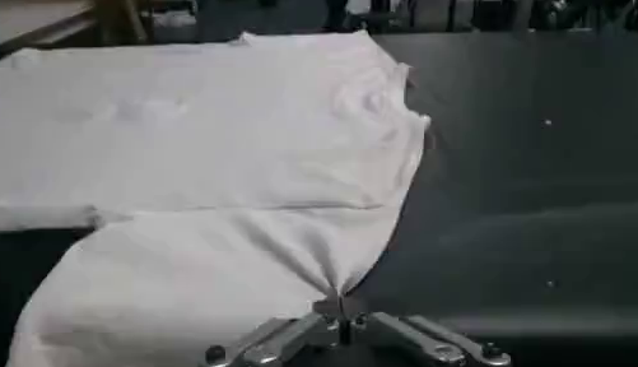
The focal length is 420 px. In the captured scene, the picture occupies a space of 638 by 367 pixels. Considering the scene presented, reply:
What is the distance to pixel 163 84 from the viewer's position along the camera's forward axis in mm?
479

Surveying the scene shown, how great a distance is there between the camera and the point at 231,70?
50.8 centimetres

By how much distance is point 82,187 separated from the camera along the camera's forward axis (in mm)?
315

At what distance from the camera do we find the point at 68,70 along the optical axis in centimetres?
53.2

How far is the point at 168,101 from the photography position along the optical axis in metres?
0.441

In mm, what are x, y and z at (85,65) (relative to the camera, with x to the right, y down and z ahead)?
(-305, -153, 547)

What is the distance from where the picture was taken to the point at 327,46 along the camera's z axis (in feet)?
1.851

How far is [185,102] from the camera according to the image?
437mm

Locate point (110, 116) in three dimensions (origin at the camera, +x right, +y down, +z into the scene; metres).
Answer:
(-0.209, -0.066, 0.417)

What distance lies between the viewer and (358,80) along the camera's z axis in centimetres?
46.7

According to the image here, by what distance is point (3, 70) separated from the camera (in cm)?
54.5
